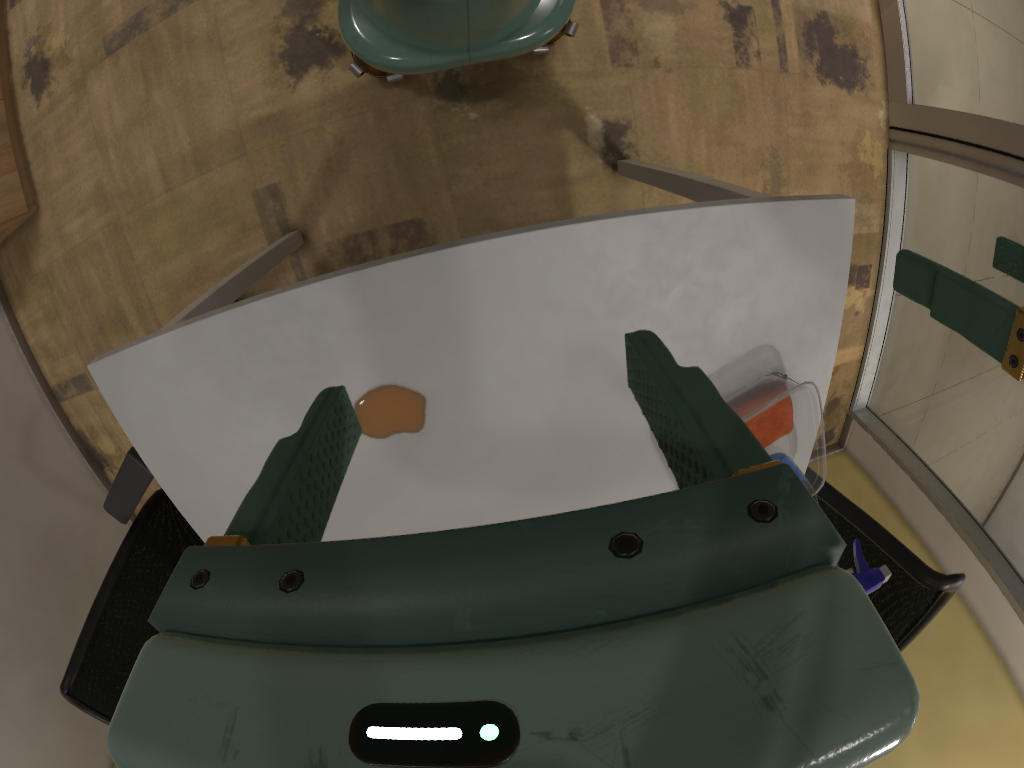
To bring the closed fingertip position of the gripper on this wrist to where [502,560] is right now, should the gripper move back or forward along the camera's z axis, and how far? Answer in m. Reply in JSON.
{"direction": "back", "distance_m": 0.093}

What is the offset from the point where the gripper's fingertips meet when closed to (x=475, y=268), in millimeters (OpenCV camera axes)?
(-25, -108, 261)

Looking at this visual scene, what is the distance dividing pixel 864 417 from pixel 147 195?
8.979 ft

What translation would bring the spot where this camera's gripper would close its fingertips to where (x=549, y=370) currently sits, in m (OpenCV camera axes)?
(0.049, -0.014, 0.327)

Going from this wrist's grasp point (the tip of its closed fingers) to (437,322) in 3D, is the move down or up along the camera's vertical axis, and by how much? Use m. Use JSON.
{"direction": "up", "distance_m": 0.060}

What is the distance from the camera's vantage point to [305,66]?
84.2 cm

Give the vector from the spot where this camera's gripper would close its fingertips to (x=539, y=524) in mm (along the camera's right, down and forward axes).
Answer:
(13, 20, -89)

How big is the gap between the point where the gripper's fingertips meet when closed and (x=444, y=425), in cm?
36.0

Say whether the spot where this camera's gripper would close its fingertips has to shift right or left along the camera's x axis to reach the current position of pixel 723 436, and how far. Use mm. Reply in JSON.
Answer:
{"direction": "right", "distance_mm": 54}

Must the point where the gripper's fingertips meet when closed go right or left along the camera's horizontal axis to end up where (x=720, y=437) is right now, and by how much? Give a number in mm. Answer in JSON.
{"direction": "right", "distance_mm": 54}

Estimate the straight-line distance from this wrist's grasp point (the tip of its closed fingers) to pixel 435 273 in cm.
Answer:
28.6

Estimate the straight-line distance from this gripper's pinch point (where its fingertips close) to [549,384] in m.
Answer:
0.340

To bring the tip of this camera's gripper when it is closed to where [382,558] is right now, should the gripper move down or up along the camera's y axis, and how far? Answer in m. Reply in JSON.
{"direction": "down", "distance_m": 0.026}

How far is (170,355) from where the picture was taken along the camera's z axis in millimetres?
417

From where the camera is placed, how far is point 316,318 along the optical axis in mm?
420

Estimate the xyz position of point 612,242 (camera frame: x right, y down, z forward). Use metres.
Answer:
(0.096, -0.135, 0.412)

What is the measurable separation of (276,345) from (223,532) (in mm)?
358

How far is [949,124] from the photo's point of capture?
2.407 ft

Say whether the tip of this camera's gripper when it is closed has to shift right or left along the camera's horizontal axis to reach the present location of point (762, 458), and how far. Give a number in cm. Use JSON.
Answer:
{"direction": "right", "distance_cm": 6.0}

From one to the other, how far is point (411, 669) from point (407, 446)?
1.582 feet
